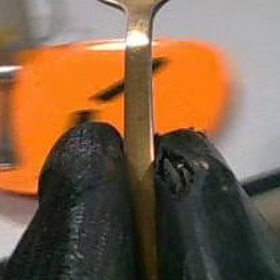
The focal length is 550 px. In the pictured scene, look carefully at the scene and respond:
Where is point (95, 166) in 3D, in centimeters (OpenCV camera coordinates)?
(-0.6, 0.4, 7.8)

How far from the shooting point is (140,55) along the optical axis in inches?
4.41

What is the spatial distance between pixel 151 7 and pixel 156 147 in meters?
0.041

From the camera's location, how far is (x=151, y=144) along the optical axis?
9.2 centimetres

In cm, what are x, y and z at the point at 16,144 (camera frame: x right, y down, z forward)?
(-8.2, 0.3, 35.3)

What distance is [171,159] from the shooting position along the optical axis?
82 mm

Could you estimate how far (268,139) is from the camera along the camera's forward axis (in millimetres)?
349

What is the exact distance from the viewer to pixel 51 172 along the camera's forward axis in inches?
3.17

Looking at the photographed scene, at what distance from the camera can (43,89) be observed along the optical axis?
0.414 meters

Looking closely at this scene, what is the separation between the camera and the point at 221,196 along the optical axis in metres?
0.073

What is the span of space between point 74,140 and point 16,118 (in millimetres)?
306

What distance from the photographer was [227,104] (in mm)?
385

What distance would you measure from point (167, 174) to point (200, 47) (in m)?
0.356

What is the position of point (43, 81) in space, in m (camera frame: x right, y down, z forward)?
(-0.077, -0.046, 0.423)

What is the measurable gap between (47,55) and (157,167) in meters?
0.388

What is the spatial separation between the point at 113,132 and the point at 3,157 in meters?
0.266

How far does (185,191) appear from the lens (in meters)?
0.074

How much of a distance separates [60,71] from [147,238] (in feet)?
1.213
